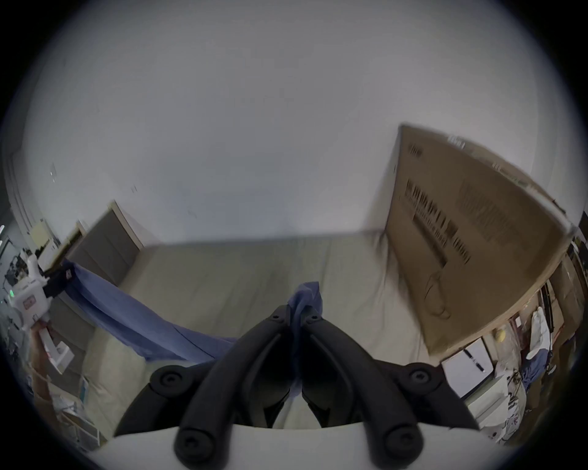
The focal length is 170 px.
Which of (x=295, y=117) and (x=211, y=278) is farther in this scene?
(x=211, y=278)

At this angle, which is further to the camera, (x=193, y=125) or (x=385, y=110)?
(x=193, y=125)

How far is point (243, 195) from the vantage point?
685 mm

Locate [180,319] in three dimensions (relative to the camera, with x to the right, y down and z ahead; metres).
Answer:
(-0.407, 0.304, 0.493)

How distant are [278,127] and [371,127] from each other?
0.320 metres

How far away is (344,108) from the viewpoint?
45.4cm

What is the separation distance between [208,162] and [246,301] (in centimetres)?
53.4

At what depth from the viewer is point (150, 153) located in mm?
532

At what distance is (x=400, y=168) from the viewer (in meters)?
0.553

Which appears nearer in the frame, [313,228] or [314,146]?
[314,146]

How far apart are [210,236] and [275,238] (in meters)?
0.350

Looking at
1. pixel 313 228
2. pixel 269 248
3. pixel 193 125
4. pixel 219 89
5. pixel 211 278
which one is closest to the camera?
pixel 219 89

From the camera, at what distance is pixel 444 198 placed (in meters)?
0.332

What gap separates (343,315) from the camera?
18.86 inches

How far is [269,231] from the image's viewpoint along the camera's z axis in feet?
2.668

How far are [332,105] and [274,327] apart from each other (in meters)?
0.610

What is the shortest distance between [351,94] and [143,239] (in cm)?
135.3

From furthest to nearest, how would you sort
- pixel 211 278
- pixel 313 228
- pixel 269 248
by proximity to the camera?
pixel 313 228 > pixel 269 248 > pixel 211 278

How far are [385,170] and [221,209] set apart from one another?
0.712 meters

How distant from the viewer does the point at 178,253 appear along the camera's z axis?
0.769 metres

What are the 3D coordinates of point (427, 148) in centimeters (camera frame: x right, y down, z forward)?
(38.6, -25.3, 36.6)

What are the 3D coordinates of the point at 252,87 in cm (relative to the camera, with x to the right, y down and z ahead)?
(-13.2, -47.0, 41.4)

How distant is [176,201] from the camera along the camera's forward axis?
70.1 cm
